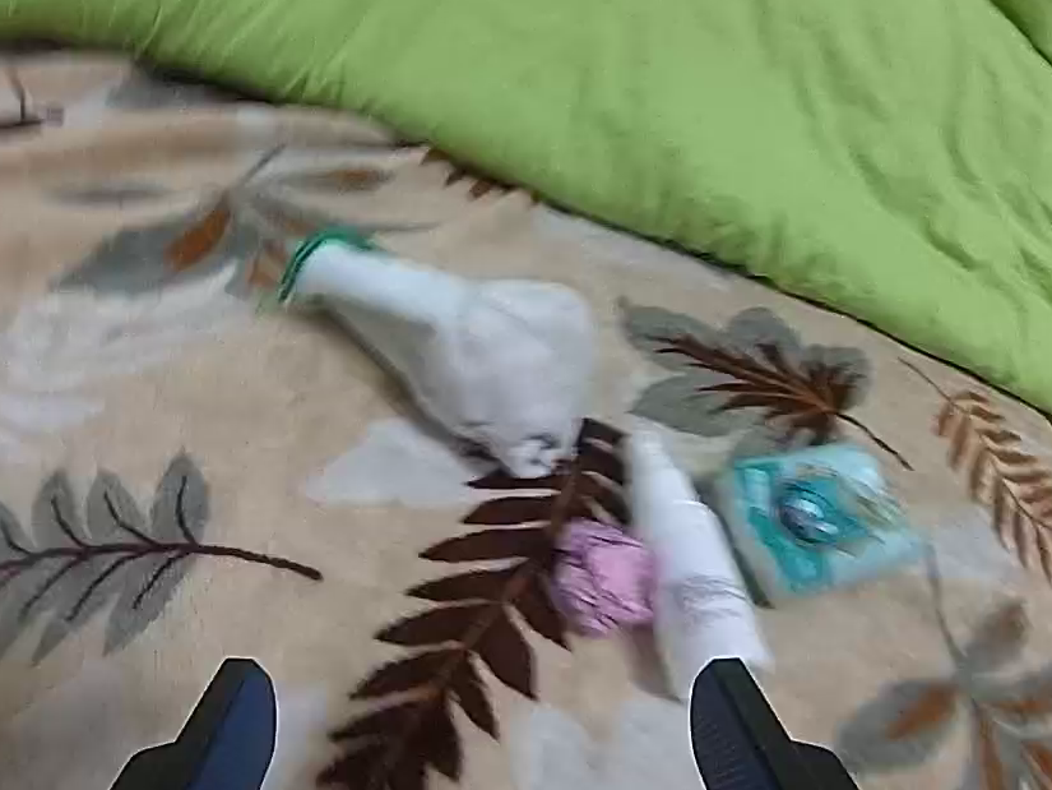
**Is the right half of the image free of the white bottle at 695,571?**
no

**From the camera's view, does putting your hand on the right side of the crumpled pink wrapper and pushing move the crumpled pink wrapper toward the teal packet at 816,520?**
no

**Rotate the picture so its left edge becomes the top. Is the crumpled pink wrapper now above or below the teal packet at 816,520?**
above

